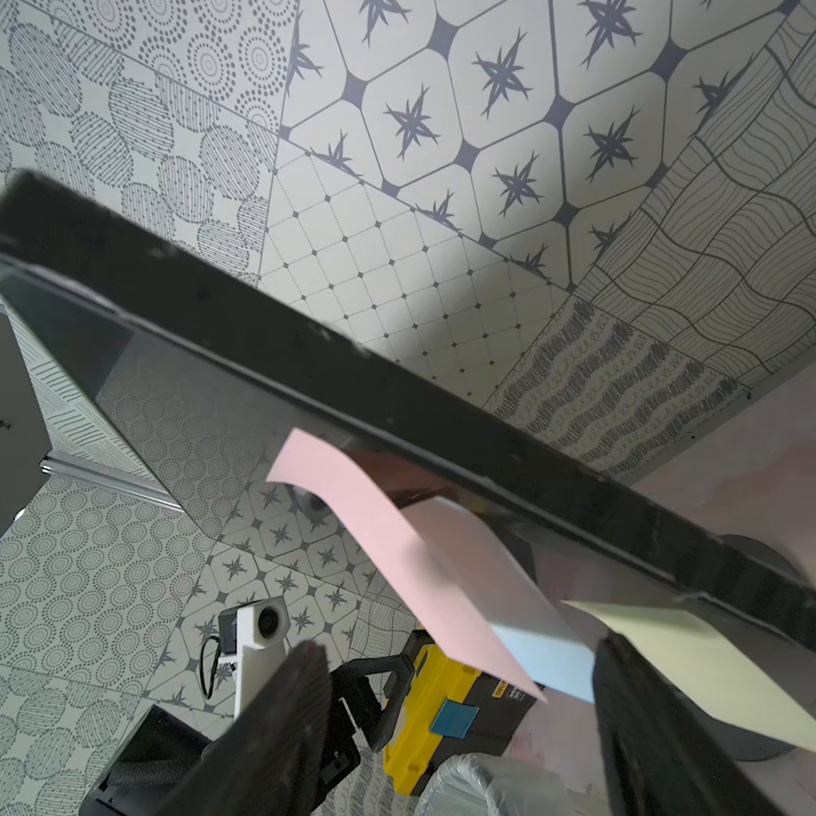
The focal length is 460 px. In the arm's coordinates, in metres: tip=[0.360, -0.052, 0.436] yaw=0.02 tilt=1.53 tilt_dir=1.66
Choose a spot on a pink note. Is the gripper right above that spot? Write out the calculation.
Pink note: pixel (314, 466)
Where the gripper would land: right of the image
Error right in the image ≈ 0.009 m (as if seen from straight overhead; perspective puts the point's pixel left of the landing spot)
Error up in the image ≈ 0.025 m
Image right, in the arm's axes = (cos(yaw), sin(yaw)) = (cos(0.02), sin(0.02)) = (1.000, 0.020)
Image up, in the arm's axes = (-sin(yaw), cos(yaw)) = (-0.020, 1.000)
Move = error right * image right + error up * image up = 0.009 * (1.000, 0.020) + 0.025 * (-0.020, 1.000) = (0.008, 0.025) m
Target = tip + move = (0.360, -0.052) + (0.008, 0.025) = (0.368, -0.027) m
Distance to move = sqrt(0.008^2 + 0.025^2) = 0.026 m
Lined up (within 0.02 m)? 0.026 >= 0.02, so no
